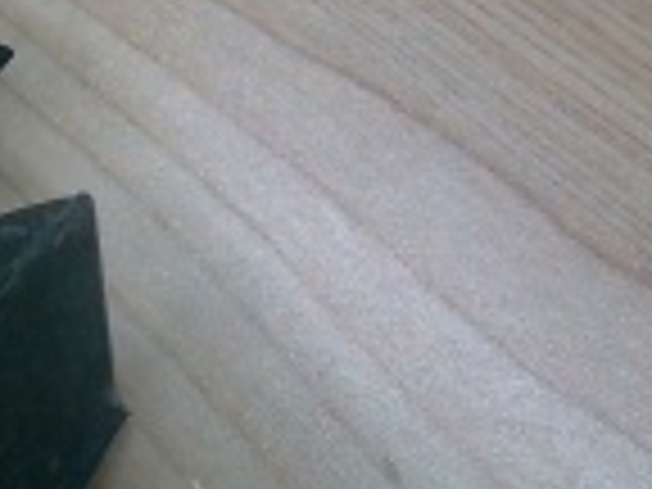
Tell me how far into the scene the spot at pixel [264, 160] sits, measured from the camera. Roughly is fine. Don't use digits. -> eleven centimetres
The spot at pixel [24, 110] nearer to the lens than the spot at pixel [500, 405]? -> no
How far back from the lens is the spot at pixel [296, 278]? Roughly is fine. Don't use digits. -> eleven centimetres
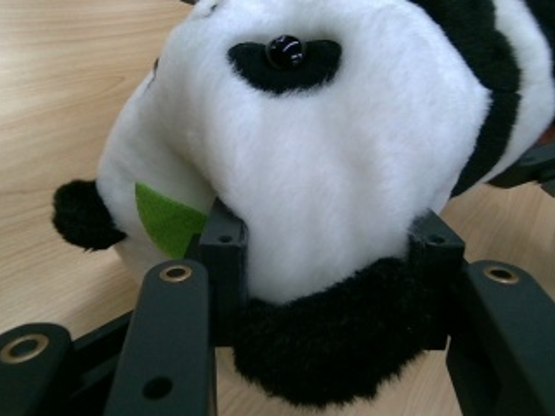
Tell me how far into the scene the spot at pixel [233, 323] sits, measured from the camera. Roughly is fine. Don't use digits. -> eight centimetres
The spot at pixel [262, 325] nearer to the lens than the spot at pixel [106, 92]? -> yes
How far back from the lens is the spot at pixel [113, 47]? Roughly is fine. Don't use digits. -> thirty centimetres
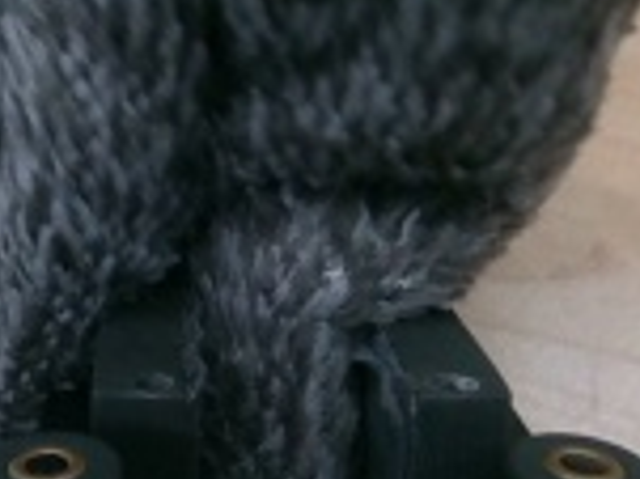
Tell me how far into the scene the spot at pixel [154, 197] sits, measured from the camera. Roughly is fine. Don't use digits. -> eight centimetres
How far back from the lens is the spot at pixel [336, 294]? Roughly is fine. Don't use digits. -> nine centimetres
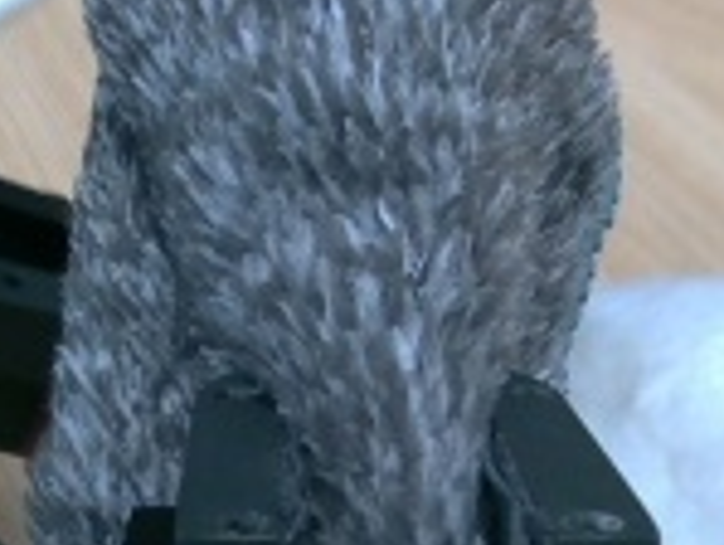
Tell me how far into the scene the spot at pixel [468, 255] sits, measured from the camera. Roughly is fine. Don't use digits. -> ten centimetres
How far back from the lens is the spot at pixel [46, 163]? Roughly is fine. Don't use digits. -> thirty-six centimetres
